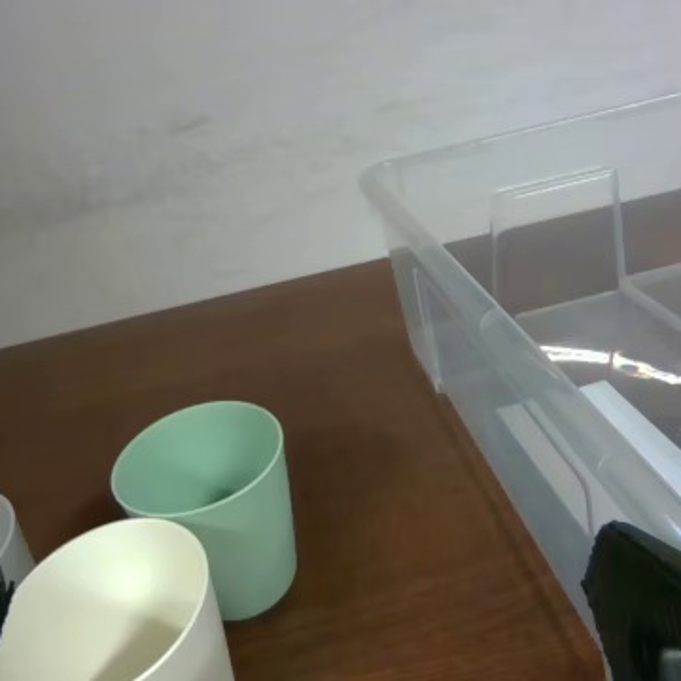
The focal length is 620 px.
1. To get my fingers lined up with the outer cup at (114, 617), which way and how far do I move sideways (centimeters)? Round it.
8 centimeters left to line up with the outer cup at (114, 617).
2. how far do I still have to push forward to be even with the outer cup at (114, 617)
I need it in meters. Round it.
About 0.11 meters, forward only.
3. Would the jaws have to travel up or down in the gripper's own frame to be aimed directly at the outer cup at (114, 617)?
In the gripper frame, pointing straight at the outer cup at (114, 617) requires the gripper to move down.
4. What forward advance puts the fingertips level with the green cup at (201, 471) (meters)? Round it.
That'd be 0.19 meters.
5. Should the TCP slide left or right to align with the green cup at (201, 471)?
I'm going with left.
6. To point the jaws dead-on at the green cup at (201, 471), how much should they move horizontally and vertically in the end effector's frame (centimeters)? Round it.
Aligning the claw with the green cup at (201, 471) in the end effector's frame takes 5 centimeters left and 13 centimeters down.
